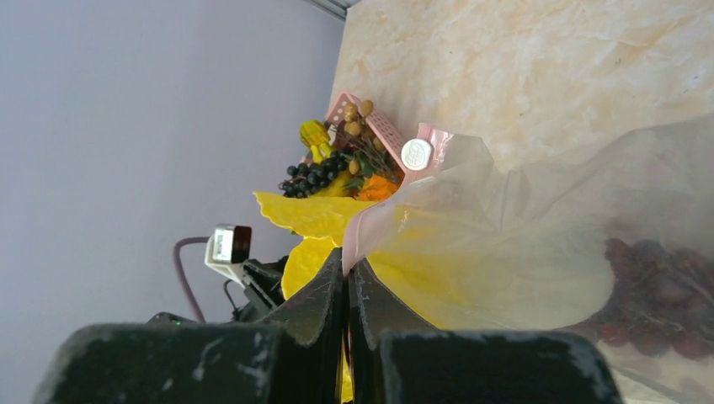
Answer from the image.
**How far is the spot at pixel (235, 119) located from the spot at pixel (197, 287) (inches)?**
~13.6 inches

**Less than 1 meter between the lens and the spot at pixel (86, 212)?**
yep

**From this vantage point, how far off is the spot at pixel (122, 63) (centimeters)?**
Close to 61.8 centimeters.

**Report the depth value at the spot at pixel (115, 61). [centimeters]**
Maybe 61.2 centimeters.

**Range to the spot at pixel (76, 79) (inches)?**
That's 23.0 inches.

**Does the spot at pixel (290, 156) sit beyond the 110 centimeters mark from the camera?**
nope

